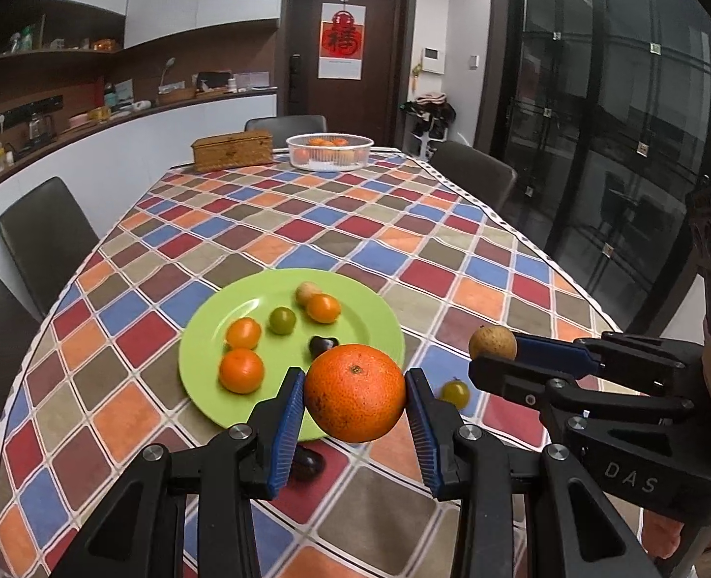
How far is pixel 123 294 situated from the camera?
1.120 ft

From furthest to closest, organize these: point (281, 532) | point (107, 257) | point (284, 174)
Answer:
point (284, 174)
point (107, 257)
point (281, 532)

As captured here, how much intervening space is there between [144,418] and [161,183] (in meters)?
0.81

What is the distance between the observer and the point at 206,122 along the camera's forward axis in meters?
1.51

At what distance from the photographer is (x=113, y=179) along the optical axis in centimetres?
112.6

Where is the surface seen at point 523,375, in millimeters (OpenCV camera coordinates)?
(75, 38, 117)

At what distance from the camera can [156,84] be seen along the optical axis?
4.589ft

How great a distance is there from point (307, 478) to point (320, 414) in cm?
12.0

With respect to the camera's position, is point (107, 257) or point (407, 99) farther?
point (407, 99)

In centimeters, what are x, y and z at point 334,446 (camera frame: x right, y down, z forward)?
(-1.7, 12.4, 21.6)

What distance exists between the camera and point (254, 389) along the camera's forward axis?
23.5 centimetres

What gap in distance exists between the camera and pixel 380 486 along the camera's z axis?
0.19m

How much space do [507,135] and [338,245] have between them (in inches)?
69.75

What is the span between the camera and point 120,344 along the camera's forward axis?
0.27 m

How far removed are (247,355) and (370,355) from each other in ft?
0.53

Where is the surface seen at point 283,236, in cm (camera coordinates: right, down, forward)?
(-11.6, -8.5, 47.9)

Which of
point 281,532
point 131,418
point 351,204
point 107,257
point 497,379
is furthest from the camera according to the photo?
point 351,204

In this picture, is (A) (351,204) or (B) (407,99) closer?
(A) (351,204)

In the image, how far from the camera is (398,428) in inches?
9.13

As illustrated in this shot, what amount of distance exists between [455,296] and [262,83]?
79.55 inches

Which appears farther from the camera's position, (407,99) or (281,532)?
(407,99)

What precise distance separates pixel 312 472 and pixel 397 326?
0.544ft

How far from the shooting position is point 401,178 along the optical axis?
79.2 cm
